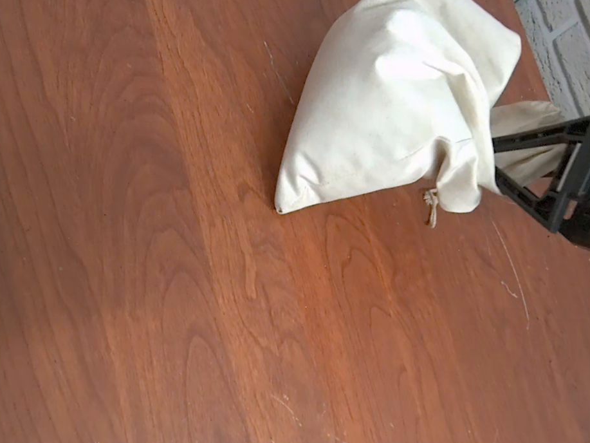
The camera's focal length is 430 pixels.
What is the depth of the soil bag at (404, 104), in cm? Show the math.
Actual size ≈ 12.4 cm
Edge pixels: (304, 86), (490, 121)
Size in the image = √((490 − 304)² + (121 − 86)²) = 189 px
Depth = focal length × actual size ÷ size in the image = 430 × 12.4 ÷ 189 = 28.2 cm
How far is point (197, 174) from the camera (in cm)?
28.5
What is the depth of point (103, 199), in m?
0.25
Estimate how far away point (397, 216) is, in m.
0.38
